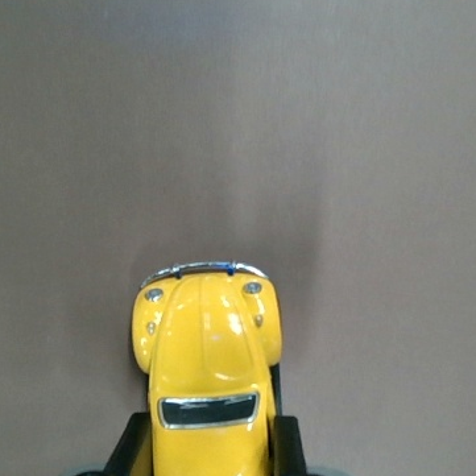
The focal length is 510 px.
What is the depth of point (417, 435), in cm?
18.5
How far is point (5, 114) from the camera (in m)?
0.16
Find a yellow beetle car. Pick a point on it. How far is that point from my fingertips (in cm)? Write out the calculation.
Where the fingertips would meet: pixel (217, 444), depth ≈ 16.4 cm
Yellow beetle car: pixel (205, 323), depth ≈ 14.7 cm
Ahead = object depth − fingertip depth = 14.7 − 16.4 = -1.7 cm
Right of the fingertips ≈ -0.2 cm
Down from the fingertips ≈ -4.1 cm
Total distance = √(ahead² + right² + down²) = √((-1.7)² + (-0.2)² + (-4.1)²) = 4.4 cm
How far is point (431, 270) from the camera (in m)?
0.18
